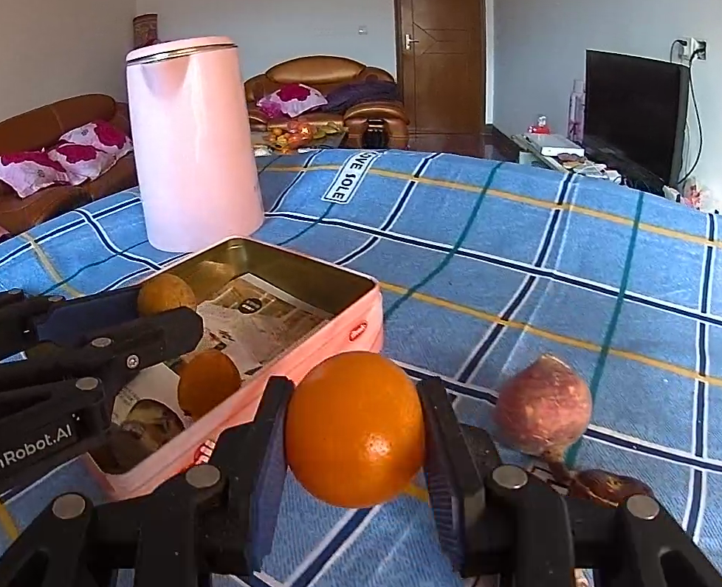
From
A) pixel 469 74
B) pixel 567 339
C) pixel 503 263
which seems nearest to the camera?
pixel 567 339

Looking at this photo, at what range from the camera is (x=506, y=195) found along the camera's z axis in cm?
41.9

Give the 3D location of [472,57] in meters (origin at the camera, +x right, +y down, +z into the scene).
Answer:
(1.099, -2.267, 3.882)

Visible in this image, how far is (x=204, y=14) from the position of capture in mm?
3549

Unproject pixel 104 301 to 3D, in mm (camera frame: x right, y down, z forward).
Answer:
(-109, 5, 172)

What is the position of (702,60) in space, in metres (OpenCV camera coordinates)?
(1.226, -0.804, 1.109)

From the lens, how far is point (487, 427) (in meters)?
0.232

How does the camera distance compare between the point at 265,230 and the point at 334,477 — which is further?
the point at 265,230

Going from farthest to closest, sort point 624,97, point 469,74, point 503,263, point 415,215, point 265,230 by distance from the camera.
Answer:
point 469,74 → point 624,97 → point 265,230 → point 415,215 → point 503,263

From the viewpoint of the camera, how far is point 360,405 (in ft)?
0.320

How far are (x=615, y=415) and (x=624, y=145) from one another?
175.0 cm

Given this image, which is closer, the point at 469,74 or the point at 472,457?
the point at 472,457

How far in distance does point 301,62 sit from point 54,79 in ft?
6.947

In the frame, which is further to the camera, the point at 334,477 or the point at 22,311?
the point at 22,311

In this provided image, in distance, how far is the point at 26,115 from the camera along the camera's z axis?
214.7 centimetres

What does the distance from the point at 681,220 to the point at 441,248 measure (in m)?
0.235

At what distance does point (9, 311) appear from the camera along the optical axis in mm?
145

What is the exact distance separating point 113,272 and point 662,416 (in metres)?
0.477

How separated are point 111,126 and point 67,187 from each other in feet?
3.592

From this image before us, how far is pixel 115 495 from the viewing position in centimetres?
15.8

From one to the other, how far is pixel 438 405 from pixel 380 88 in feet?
12.283

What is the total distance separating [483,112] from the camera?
4159 mm

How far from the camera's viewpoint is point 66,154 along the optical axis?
6.950 feet
